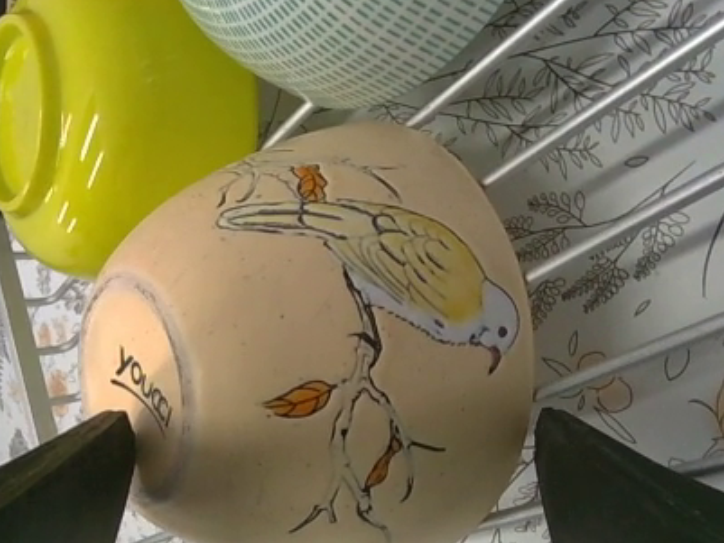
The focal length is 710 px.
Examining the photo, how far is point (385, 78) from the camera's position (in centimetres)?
16.3

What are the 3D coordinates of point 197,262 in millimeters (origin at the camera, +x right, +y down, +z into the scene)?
(-31, -2, 136)

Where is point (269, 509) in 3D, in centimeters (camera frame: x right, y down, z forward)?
(-1.8, 4.5, 13.1)

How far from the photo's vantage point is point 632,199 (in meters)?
0.179

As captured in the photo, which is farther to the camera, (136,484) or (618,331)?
(618,331)

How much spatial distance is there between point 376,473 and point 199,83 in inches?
4.77

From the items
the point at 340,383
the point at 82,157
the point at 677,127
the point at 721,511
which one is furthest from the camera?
the point at 82,157

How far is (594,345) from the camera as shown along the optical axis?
0.613ft

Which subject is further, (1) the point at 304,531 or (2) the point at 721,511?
(1) the point at 304,531

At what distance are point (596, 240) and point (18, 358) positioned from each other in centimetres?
24.1

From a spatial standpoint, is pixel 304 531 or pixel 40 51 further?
pixel 40 51

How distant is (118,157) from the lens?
0.631 feet

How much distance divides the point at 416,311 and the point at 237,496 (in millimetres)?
49

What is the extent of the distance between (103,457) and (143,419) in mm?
14

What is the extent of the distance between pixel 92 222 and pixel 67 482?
0.350ft

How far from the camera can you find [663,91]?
0.174 m

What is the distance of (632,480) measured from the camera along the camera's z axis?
100mm

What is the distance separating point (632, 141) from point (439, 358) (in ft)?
0.270

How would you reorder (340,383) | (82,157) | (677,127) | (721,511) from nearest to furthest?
(721,511) → (340,383) → (677,127) → (82,157)

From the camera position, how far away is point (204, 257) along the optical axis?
0.136 metres

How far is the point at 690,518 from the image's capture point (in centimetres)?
8.6

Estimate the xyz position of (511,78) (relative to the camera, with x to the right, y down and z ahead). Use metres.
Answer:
(0.041, -0.053, 0.202)

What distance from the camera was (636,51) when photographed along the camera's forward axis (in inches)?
7.00
